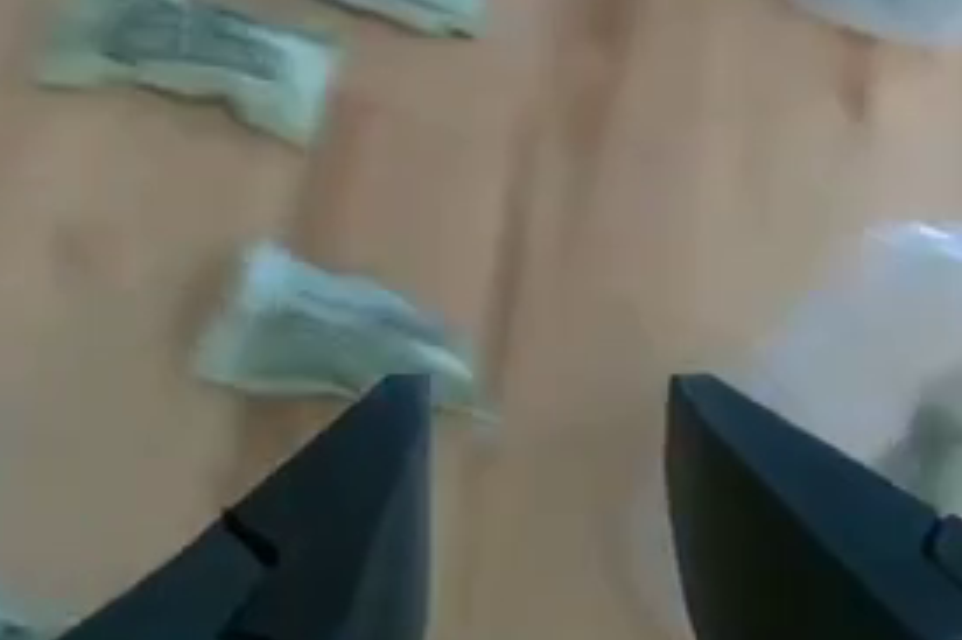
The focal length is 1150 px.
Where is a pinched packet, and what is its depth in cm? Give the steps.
Pixel: (141, 36)
Opposite edges: (63, 15), (329, 77)
Apparent size = sqrt((329 - 63)^2 + (77 - 15)^2) = 273 px
Physical size: about 4.9 cm
Depth = focal length * physical size / apparent size = 1150 * 4.9 / 273 = 20.6 cm
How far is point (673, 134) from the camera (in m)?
0.253
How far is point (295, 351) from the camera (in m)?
0.198
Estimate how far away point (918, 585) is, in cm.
6.8
